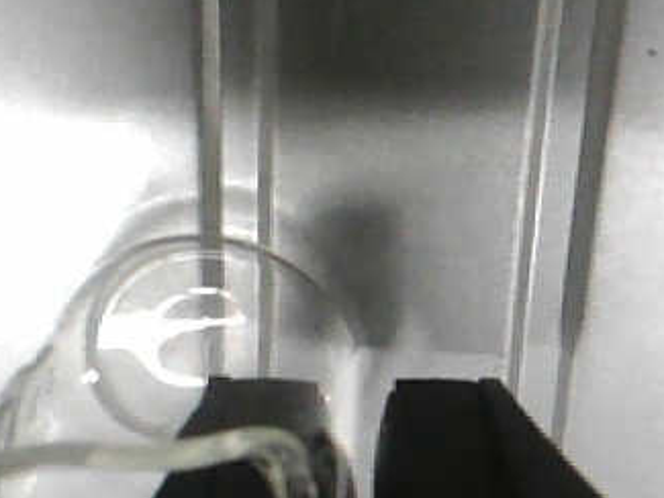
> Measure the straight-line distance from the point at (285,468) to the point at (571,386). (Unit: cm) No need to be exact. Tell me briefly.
Approximately 7 centimeters.
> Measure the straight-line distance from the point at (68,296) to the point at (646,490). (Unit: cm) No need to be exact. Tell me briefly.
Approximately 9 centimeters.
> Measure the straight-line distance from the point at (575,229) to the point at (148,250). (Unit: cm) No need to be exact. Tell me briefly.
Approximately 6 centimeters.
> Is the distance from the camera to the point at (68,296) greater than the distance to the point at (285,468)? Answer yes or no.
Yes.
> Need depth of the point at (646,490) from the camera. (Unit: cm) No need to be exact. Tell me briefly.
Estimated at 16 centimeters.
